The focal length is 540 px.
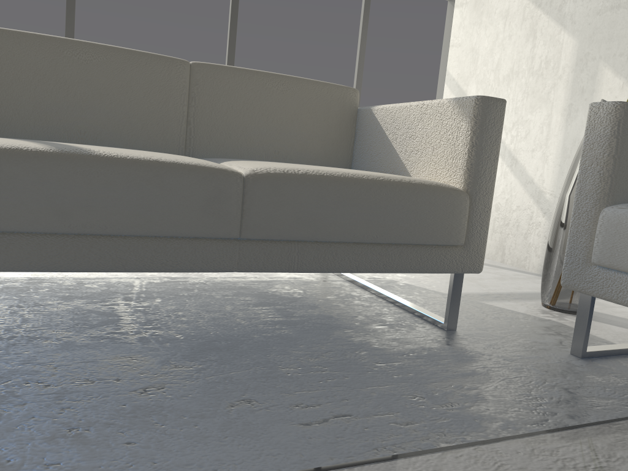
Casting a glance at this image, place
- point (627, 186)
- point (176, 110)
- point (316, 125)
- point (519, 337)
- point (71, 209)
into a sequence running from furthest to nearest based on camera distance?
point (316, 125) → point (176, 110) → point (519, 337) → point (627, 186) → point (71, 209)

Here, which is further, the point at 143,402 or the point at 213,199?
the point at 213,199

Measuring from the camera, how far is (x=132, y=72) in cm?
151

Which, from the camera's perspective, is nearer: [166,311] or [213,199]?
[213,199]

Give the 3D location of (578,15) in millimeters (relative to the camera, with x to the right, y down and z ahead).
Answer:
(1100, -919, 2267)

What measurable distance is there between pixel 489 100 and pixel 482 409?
0.74m

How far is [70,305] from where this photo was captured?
1.29m

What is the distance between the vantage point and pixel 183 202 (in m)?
1.03

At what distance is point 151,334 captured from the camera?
1148 millimetres

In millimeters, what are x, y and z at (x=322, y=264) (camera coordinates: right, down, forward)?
(18, 64, 1191)

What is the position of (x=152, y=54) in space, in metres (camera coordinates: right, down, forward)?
(-0.46, -0.51, 1.54)

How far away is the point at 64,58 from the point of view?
1439 mm

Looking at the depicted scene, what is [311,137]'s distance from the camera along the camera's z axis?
177 centimetres

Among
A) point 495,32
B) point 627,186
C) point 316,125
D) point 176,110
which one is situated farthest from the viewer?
point 495,32

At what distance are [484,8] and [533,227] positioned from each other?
118 centimetres

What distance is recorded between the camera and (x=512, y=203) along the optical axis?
2563 mm

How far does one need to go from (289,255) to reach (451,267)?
0.43 m

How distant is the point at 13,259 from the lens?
940 millimetres

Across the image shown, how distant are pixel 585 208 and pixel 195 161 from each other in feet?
2.89

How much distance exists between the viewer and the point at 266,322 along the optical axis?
1311 millimetres

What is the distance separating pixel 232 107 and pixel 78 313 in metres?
0.75

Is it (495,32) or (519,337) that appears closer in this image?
(519,337)

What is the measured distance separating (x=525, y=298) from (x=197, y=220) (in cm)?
127
